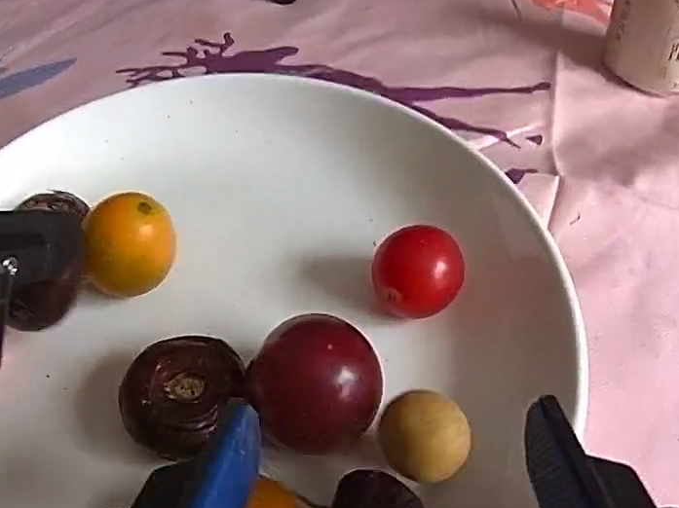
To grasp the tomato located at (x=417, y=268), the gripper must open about 3.0 centimetres.
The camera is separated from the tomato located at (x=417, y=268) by 19.2 centimetres.
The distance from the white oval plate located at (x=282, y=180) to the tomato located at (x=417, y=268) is 8.6 centimetres.
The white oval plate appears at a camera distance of 24.8 centimetres.
